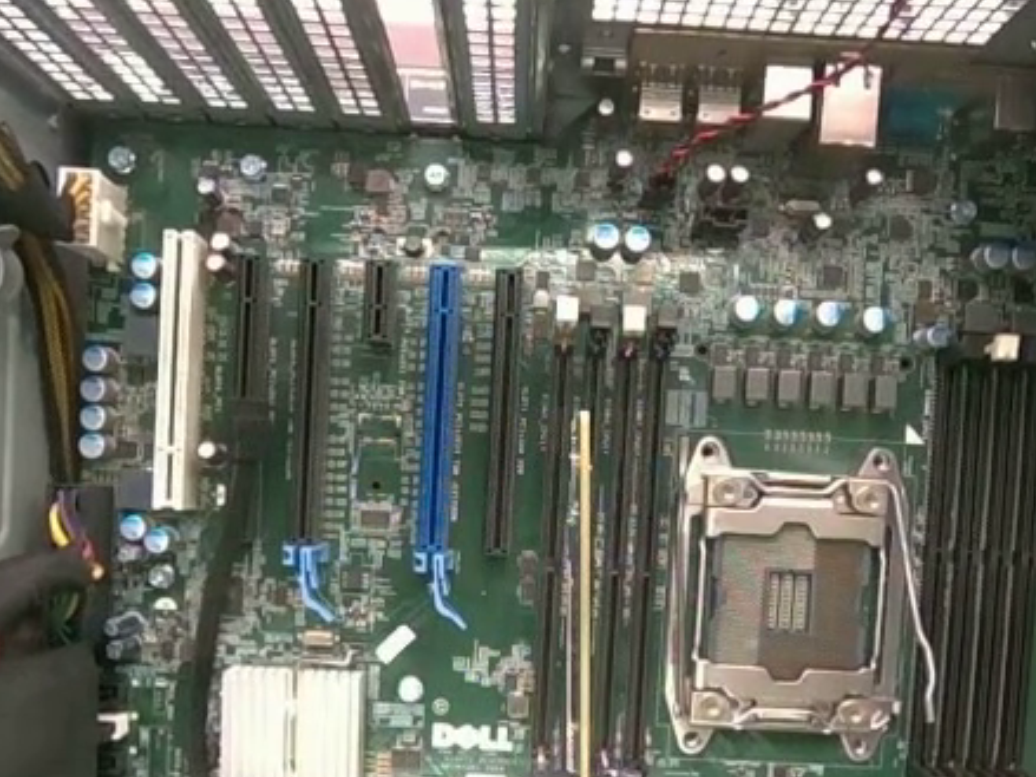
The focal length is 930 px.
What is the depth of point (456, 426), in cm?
29.9
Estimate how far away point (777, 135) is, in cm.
28.5
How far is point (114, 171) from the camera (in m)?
0.29
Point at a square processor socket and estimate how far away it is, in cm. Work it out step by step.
Position in the image: (787, 589)
Endpoints: (782, 730), (793, 475)
Apparent size = √((793 - 782)² + (730 - 475)²) = 255 px
Actual size ≈ 8.3 cm
Depth = focal length · actual size / apparent size = 930 · 8.3 / 255 = 30.3 cm
